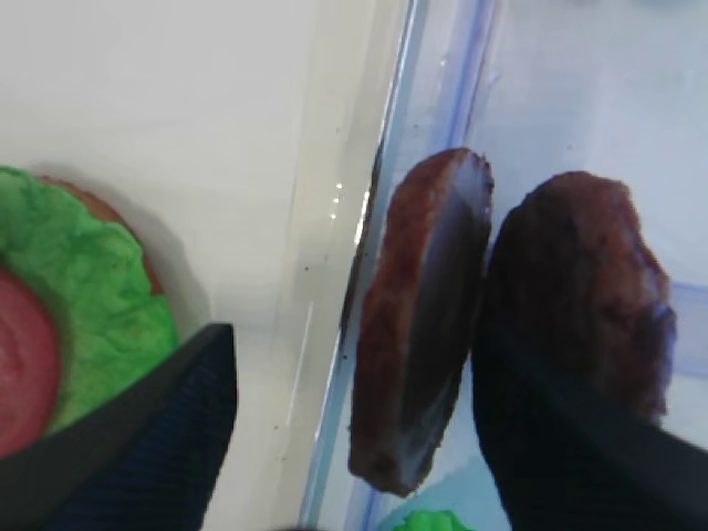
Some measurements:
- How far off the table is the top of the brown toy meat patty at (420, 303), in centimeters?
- approximately 8.5 cm
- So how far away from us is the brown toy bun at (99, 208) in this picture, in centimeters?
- approximately 17.5 cm
